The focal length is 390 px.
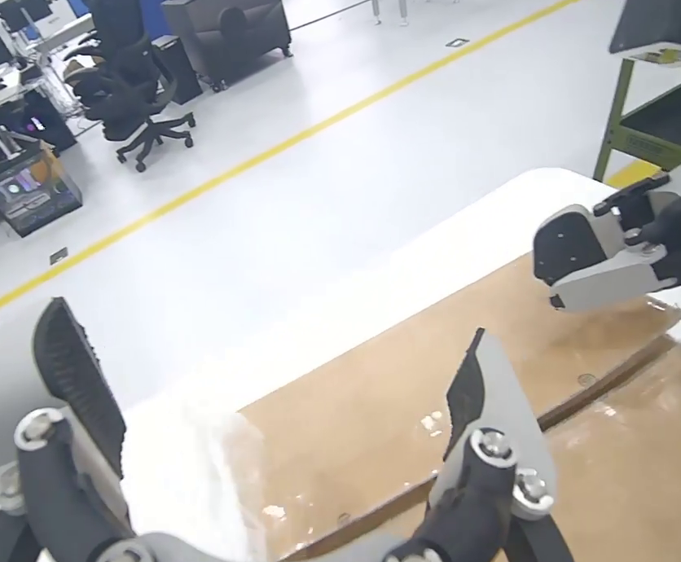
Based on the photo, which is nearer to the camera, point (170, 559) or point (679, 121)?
point (170, 559)

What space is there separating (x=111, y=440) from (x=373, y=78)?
3.077 meters

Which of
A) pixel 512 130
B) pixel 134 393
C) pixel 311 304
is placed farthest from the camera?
pixel 512 130

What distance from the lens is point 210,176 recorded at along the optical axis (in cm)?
233.3

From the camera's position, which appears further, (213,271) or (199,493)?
(213,271)

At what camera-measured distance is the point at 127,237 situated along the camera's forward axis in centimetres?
204.4

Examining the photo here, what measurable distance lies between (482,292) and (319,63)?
3.423 meters

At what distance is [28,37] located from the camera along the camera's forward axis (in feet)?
14.233

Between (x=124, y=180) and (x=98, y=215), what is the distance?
409 millimetres

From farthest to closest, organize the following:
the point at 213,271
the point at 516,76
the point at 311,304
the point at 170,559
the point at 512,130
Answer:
1. the point at 516,76
2. the point at 512,130
3. the point at 213,271
4. the point at 311,304
5. the point at 170,559

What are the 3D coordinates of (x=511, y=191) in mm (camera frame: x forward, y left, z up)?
(668, -264, 138)

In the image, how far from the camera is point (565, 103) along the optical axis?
2105mm

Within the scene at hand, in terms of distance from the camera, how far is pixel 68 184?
236.2cm

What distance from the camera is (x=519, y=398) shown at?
0.101 m

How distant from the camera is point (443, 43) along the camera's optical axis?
2.969 metres

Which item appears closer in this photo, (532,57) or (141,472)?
(141,472)

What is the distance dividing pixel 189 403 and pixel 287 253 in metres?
1.221

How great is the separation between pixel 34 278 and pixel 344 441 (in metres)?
2.411

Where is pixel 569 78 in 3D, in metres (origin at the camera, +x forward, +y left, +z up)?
(2.275, -1.198, 1.062)

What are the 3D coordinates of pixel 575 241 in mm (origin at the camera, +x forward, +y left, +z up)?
(270, -147, 24)

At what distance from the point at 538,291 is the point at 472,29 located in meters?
3.340

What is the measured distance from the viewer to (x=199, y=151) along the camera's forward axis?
8.550 feet

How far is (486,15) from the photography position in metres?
3.165
